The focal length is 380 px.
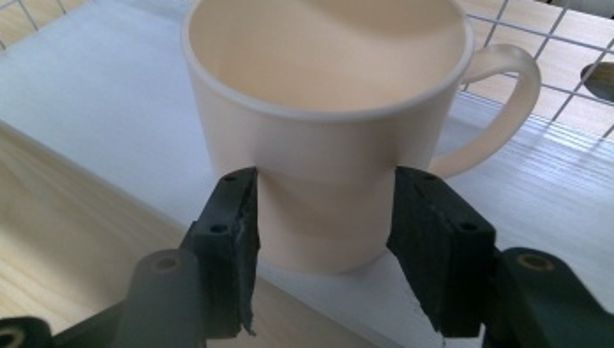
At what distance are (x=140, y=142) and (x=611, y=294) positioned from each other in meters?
0.227

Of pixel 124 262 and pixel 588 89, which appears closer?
pixel 124 262

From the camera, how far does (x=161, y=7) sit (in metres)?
0.287

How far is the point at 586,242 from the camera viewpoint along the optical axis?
17.3 cm

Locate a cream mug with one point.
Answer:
[329, 113]

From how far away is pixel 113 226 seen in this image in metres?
0.189

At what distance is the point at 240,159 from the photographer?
0.095m

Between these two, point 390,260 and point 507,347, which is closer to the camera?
point 507,347

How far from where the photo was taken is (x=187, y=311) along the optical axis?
5.6cm

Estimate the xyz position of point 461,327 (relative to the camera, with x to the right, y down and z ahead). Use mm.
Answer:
(31, 31, 78)

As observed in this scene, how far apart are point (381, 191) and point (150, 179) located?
0.431 ft

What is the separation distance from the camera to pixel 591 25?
307mm

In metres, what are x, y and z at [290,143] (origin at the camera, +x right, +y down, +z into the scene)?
(-0.004, -0.006, 0.082)

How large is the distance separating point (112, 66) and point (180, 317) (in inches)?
9.21

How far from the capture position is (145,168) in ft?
0.630

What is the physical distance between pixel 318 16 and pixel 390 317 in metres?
0.117

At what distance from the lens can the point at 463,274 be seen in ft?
0.239

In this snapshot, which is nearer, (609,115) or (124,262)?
(124,262)
